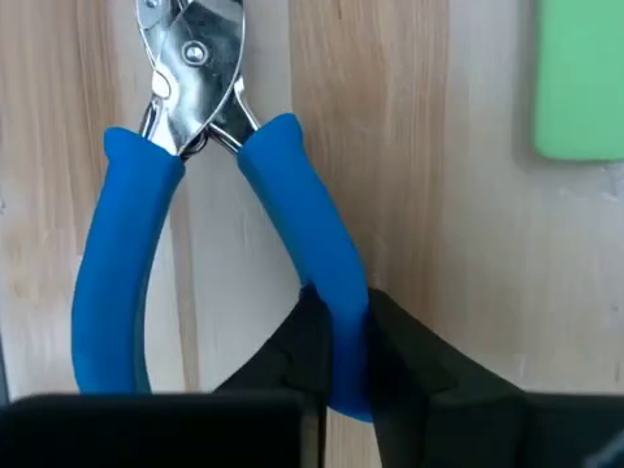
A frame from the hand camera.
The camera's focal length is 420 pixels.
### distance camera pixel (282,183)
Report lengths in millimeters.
That's 88 millimeters.

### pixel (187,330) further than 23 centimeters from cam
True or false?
false

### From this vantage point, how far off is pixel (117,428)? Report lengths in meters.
Estimated at 0.035 meters.

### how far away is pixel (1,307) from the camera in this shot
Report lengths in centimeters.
Looks like 14.4 centimeters.

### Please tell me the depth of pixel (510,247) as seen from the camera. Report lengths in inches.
It's about 3.6 inches away.

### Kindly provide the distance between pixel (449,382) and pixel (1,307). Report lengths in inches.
Roughly 6.0 inches.

